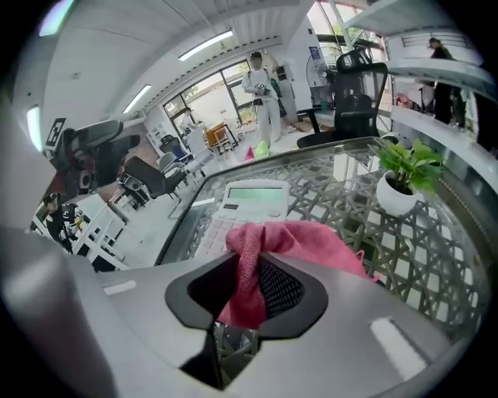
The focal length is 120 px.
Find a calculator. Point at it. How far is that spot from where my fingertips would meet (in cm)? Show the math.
Where the fingertips would meet: pixel (241, 249), depth ≈ 10.7 cm
Calculator: pixel (250, 200), depth ≈ 18.9 cm
Forward = object depth - fingertip depth = 18.9 - 10.7 = 8.2 cm
Right of the fingertips ≈ 0.9 cm
Down from the fingertips ≈ -4.2 cm
Total distance = √(forward² + right² + down²) = √(8.2² + 0.9² + (-4.2)²) = 9.3 cm
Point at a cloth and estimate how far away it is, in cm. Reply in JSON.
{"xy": [308, 241], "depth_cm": 10.5}
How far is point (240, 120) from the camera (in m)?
3.746
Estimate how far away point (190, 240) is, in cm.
21.6
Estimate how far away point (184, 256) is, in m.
0.190
